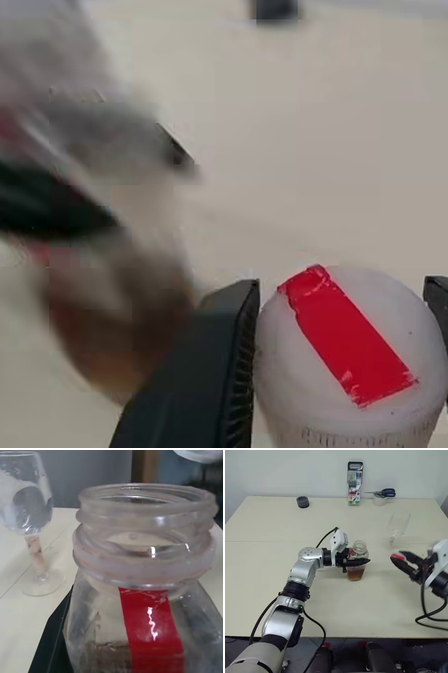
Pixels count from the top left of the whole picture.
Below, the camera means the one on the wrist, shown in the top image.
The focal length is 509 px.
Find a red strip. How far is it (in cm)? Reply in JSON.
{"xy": [351, 377], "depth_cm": 7.7}
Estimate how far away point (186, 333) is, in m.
0.07
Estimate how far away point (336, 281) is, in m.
0.09
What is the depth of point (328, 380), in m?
0.08
